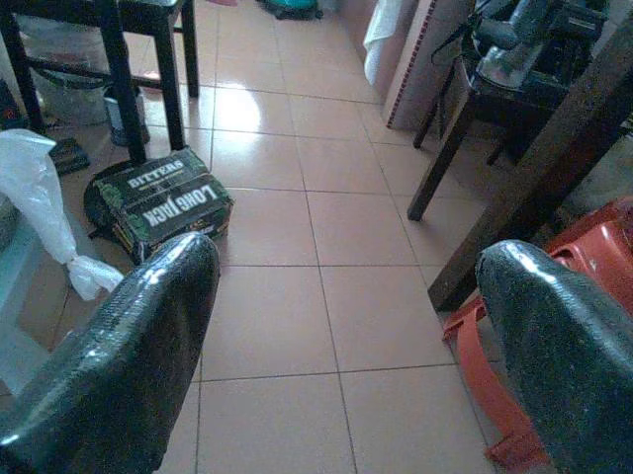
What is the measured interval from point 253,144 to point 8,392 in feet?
2.822

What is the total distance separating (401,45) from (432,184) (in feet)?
2.000

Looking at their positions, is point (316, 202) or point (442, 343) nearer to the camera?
point (442, 343)

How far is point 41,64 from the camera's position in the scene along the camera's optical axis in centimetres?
95.0

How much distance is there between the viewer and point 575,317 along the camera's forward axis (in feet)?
0.219

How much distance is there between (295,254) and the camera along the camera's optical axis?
1.002 m

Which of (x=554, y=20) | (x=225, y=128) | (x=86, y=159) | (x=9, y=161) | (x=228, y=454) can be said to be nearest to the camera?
(x=9, y=161)

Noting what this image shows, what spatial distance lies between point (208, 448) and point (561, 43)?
111.9 cm

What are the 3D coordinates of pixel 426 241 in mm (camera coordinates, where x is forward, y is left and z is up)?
(1116, -305, -29)

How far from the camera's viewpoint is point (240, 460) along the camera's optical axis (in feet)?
2.272

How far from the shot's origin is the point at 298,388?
79.4cm

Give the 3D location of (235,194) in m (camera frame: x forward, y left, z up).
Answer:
(1.099, 0.225, 0.102)

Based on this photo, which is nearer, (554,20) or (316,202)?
(554,20)

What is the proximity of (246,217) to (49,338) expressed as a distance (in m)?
0.500

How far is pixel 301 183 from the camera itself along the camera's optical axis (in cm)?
117.8

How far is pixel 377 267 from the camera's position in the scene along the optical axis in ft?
3.356

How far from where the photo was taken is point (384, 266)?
3.378 feet

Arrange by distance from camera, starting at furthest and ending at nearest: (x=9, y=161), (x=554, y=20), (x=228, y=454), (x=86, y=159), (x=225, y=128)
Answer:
(x=225, y=128), (x=86, y=159), (x=554, y=20), (x=228, y=454), (x=9, y=161)

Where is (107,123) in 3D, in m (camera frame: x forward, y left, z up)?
(1.171, 0.620, 0.317)

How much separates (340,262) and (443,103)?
647 mm

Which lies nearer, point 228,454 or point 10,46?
point 228,454

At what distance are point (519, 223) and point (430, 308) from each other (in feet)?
1.013

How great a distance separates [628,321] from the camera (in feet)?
0.209
